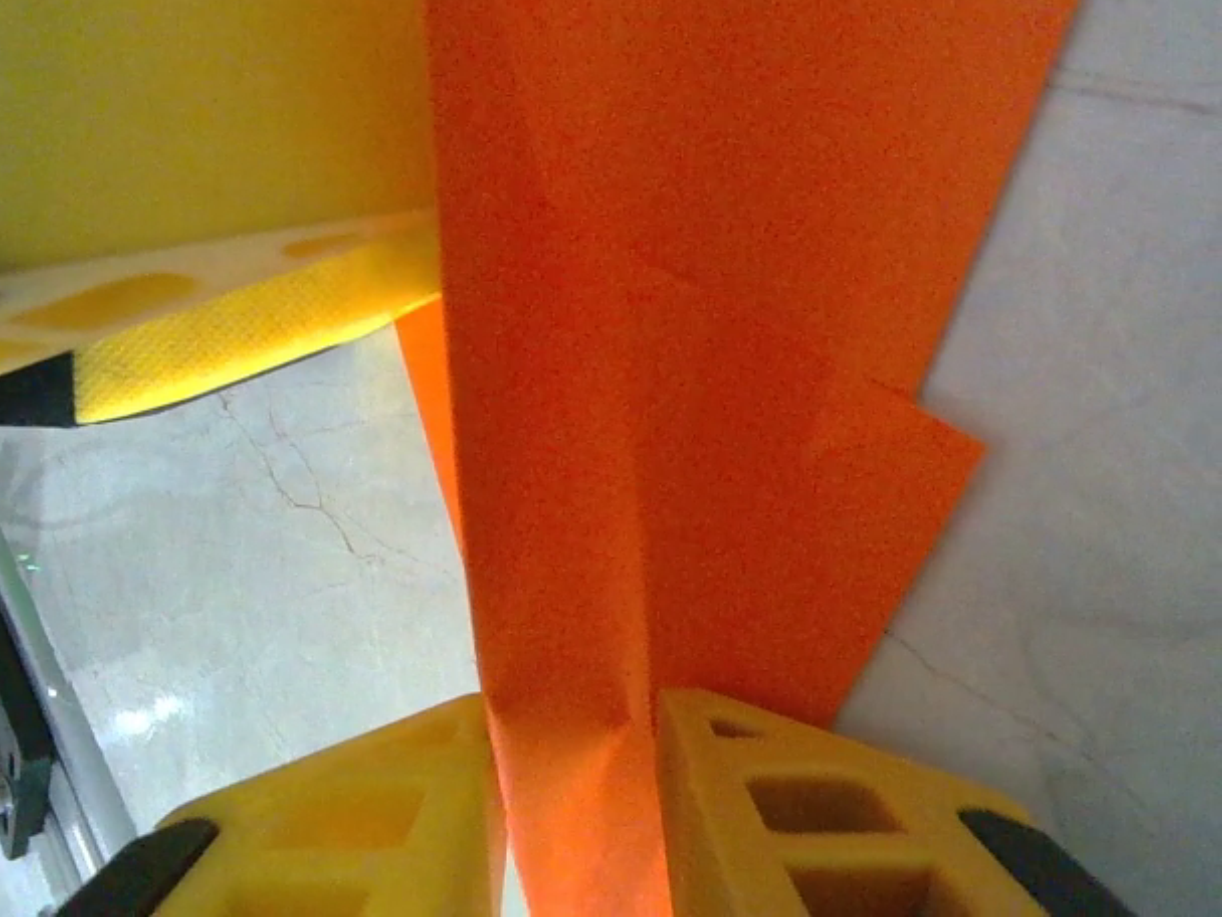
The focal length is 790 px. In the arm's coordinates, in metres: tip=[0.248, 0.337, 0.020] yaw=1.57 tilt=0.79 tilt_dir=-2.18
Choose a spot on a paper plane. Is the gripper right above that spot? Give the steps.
Paper plane: at (740, 254)
Going straight down, the gripper lands at: (582, 735)
Error right in the image: about 0.020 m
Error up in the image: about 0.054 m
Image right, in the arm's axes = (cos(yaw), sin(yaw)) = (cos(1.57), sin(1.57)) = (0.001, 1.000)
Image up, in the arm's axes = (-sin(yaw), cos(yaw)) = (-1.000, 0.001)
Move = error right * image right + error up * image up = 0.020 * (0.001, 1.000) + 0.054 * (-1.000, 0.001) = (-0.054, 0.020) m
Goal = tip + move = (0.248, 0.337) + (-0.054, 0.020) = (0.194, 0.357) m
Distance to move = sqrt((-0.054)^2 + 0.020^2) = 0.058 m
Lined up (within 0.02 m)? 0.058 >= 0.02, so no
